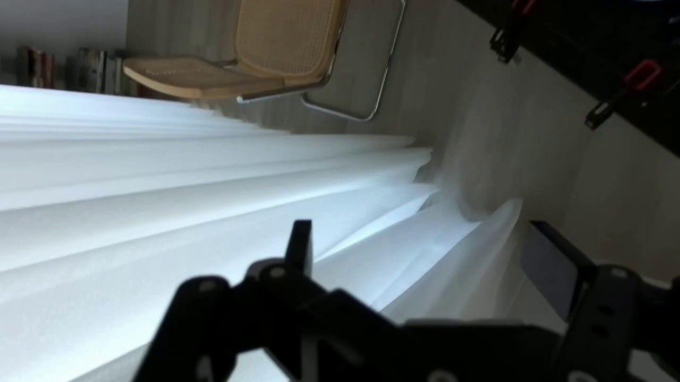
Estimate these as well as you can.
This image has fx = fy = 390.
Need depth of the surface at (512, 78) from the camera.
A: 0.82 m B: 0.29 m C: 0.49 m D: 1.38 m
D: 1.38 m
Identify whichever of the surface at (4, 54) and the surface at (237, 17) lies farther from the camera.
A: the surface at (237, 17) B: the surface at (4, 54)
B: the surface at (4, 54)
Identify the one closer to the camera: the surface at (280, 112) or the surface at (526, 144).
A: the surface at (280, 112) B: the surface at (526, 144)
B: the surface at (526, 144)
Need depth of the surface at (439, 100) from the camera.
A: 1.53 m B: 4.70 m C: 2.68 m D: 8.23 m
A: 1.53 m
